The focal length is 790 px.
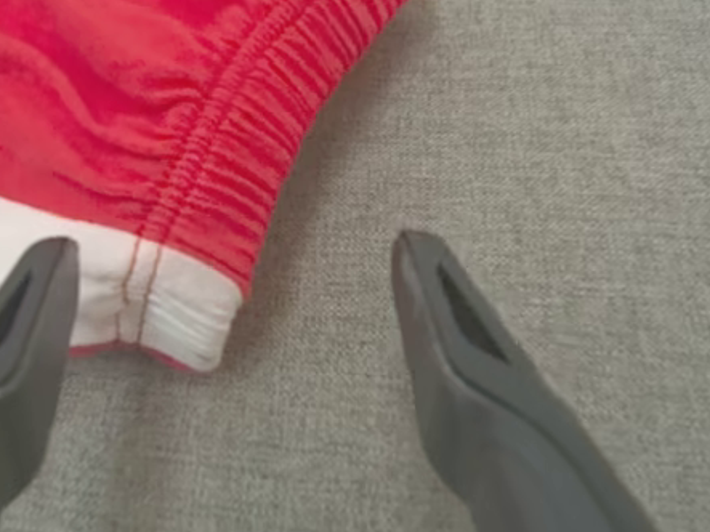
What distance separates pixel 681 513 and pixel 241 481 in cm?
6.7

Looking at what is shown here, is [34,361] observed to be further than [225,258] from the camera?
No

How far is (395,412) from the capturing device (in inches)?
5.26

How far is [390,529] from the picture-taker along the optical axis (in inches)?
4.84

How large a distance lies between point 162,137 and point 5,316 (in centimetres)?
4.2

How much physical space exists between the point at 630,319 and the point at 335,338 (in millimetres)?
51

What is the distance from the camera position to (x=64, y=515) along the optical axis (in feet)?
0.415

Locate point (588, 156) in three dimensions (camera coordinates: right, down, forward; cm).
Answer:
(4.7, -2.2, 16.3)

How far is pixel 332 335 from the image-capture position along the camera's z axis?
14.3 centimetres

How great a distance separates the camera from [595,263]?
0.487 ft

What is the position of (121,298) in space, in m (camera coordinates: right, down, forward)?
(-0.036, 0.005, 0.119)

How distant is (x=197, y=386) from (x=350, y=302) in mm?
32

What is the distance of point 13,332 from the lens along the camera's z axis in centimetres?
8.8

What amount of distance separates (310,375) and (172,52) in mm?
60

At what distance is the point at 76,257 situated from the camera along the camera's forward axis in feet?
0.343

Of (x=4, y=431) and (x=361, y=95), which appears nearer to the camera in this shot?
(x=4, y=431)

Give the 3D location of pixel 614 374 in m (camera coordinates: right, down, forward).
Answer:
(0.043, 0.018, 0.136)

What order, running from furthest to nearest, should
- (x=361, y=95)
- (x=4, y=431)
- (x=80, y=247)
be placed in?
(x=361, y=95)
(x=80, y=247)
(x=4, y=431)

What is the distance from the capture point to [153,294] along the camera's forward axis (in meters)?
0.120

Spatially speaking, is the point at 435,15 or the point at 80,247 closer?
the point at 80,247

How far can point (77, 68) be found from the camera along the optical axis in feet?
0.408

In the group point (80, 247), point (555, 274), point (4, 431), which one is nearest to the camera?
point (4, 431)
